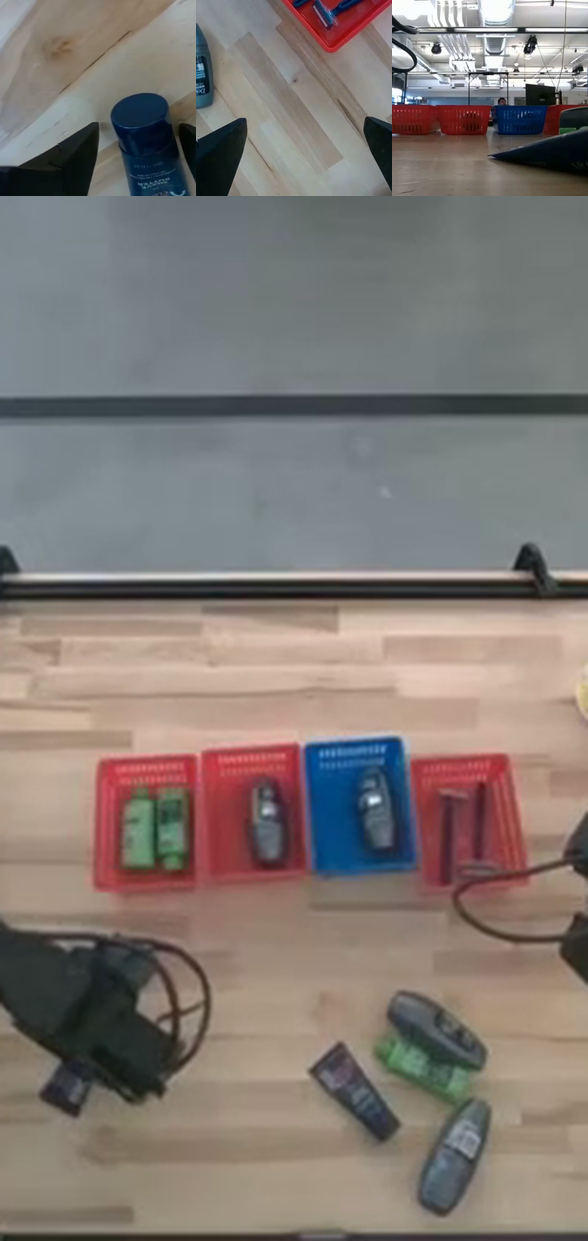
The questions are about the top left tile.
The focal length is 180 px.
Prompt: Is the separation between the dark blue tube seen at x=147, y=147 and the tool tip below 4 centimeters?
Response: yes

